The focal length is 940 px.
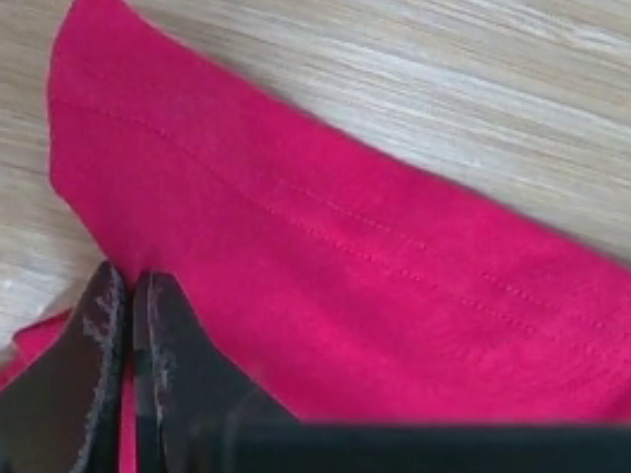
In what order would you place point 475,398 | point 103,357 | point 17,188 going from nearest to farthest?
point 103,357 → point 17,188 → point 475,398

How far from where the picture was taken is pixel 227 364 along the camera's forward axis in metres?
0.101

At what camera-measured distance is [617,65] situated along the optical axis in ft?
0.671

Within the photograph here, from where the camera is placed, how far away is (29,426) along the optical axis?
8.2 centimetres

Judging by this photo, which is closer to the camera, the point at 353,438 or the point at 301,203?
the point at 353,438

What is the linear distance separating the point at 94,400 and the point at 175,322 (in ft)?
0.091

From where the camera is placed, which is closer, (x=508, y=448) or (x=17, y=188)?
(x=508, y=448)

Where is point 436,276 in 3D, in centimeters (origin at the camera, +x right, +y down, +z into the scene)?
(2.6, 0.9, 21.4)

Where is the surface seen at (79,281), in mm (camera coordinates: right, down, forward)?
(-50, 10, 193)

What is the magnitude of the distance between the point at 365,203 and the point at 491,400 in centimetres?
6.2

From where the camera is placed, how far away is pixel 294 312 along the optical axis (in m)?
0.211

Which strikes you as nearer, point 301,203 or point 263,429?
point 263,429

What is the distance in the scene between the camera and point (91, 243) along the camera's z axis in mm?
191

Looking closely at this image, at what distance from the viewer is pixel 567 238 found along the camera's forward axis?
0.218 meters

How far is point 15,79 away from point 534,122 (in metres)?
0.108

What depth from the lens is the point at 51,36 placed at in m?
0.172

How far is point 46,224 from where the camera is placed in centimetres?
18.6

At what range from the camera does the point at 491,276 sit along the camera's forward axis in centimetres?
21.7

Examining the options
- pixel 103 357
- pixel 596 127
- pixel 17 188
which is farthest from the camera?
pixel 596 127

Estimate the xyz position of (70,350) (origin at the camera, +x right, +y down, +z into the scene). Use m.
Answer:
(-0.028, 0.013, 0.104)

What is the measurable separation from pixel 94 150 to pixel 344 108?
52 millimetres

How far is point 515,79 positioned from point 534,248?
0.127ft
